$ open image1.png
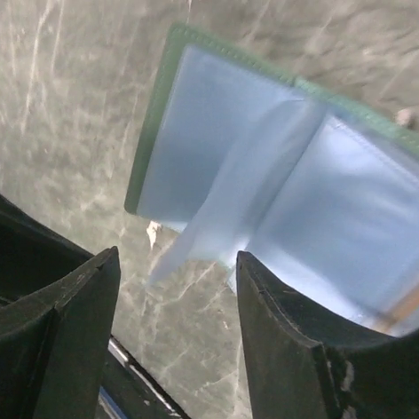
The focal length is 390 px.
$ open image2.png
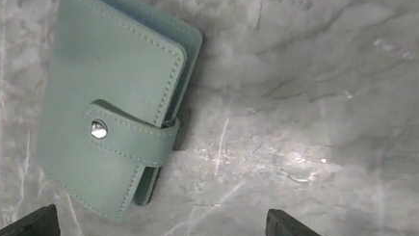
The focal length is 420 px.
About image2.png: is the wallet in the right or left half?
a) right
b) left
b) left
